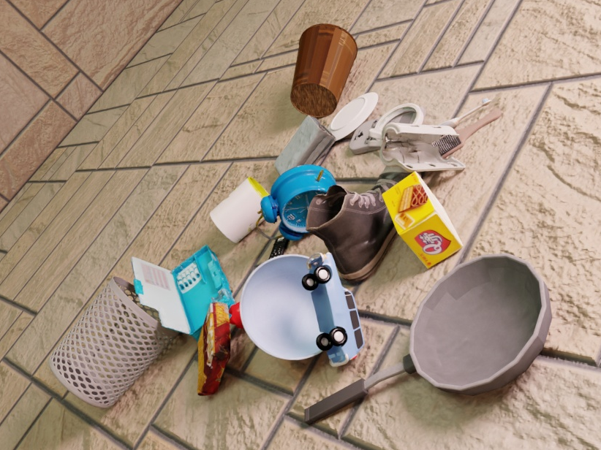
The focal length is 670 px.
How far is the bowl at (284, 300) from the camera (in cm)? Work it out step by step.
Opposite edges: (287, 254), (287, 360)
Physical span across the view ≈ 15.4 cm
Apparent span = 360 − 254 = 106 px
Depth = focal length × physical span / apparent span = 670 × 15.4 / 106 = 97.3 cm
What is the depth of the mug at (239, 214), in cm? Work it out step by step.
Opposite edges: (220, 231), (265, 189)
Physical span across the view ≈ 11.9 cm
Apparent span = √((265 − 220)² + (231 − 189)²) = 62 px
Depth = focal length × physical span / apparent span = 670 × 11.9 / 62 = 128.6 cm
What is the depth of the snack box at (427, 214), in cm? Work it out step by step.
Opposite edges: (393, 185), (447, 258)
Physical span across the view ≈ 12.7 cm
Apparent span = √((447 − 393)² + (258 − 185)²) = 91 px
Depth = focal length × physical span / apparent span = 670 × 12.7 / 91 = 93.5 cm
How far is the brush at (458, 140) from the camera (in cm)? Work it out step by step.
Opposite edges: (437, 152), (501, 110)
Physical span across the view ≈ 12.2 cm
Apparent span = √((501 − 437)² + (152 − 110)²) = 77 px
Depth = focal length × physical span / apparent span = 670 × 12.2 / 77 = 106.2 cm
